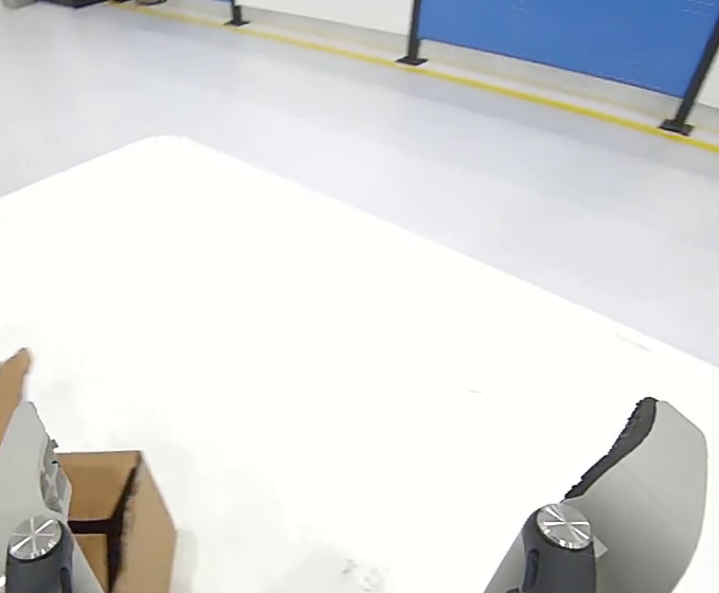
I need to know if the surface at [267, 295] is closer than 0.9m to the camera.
yes
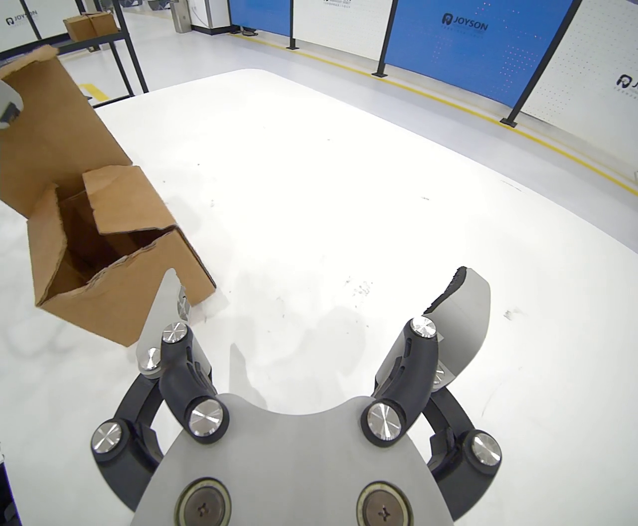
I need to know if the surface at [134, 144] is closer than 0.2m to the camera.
no
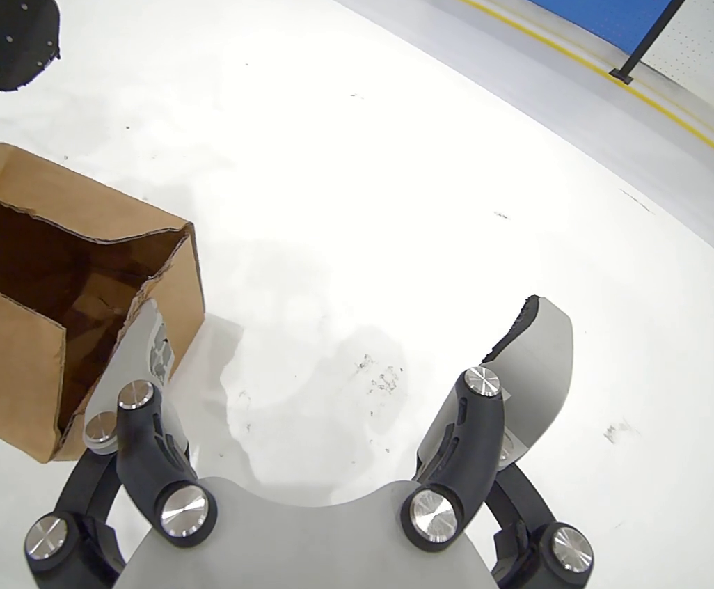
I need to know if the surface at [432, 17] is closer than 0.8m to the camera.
no
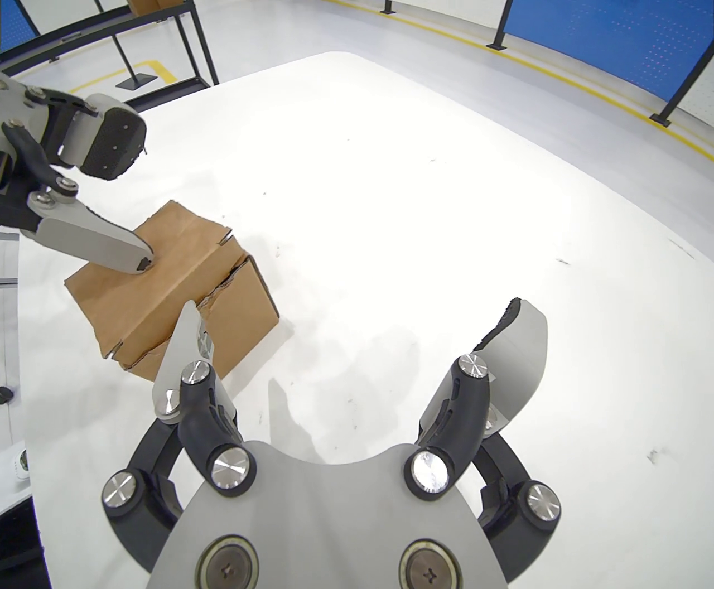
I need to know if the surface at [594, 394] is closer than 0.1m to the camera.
no
